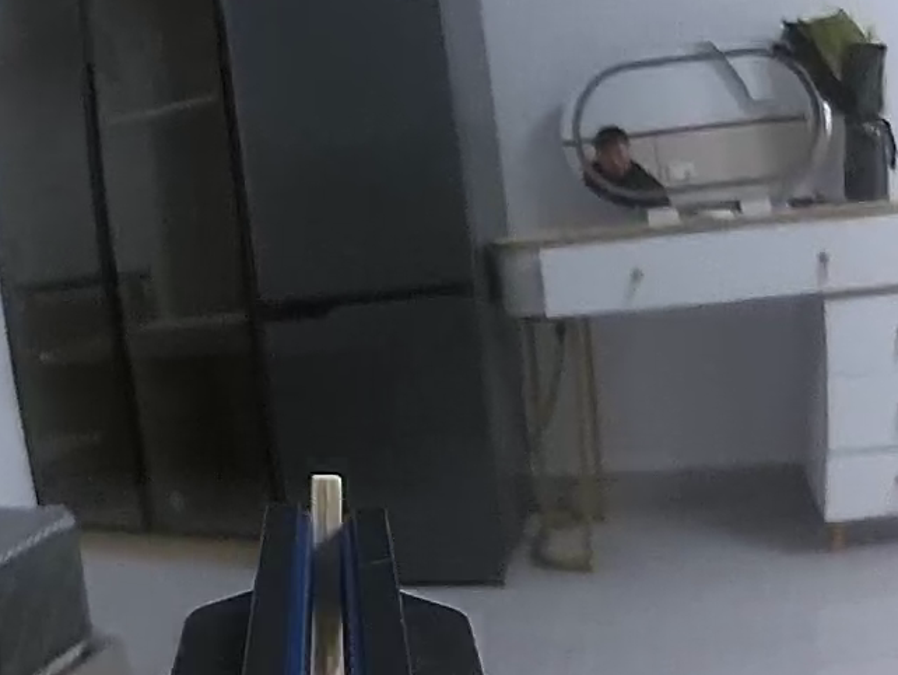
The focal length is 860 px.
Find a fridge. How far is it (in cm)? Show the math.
Location: (355, 39)
Endpoints: (253, 270), (487, 247)
Apparent size = sqrt((487 - 253)**2 + (270 - 247)**2) = 235 px
True size ~ 49.3 cm
Depth = focal length * true size / apparent size = 860 * 49.3 / 235 = 180.4 cm
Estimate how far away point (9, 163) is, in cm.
218.0
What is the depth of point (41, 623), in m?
1.048
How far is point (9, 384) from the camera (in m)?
2.273
